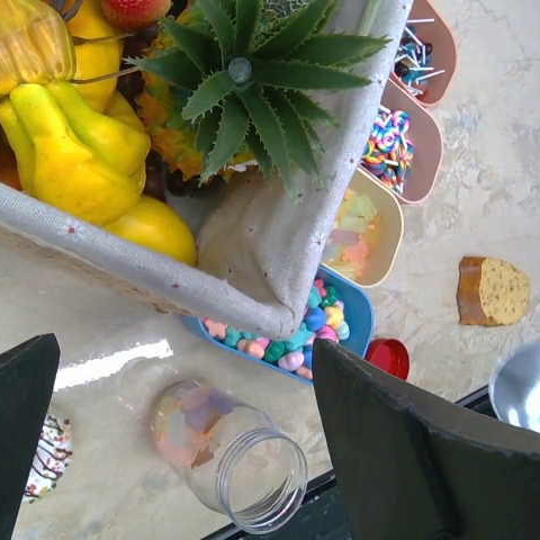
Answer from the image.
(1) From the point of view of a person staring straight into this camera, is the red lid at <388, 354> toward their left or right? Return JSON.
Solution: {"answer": "left"}
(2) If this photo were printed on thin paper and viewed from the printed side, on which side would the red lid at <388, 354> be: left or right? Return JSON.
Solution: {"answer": "right"}
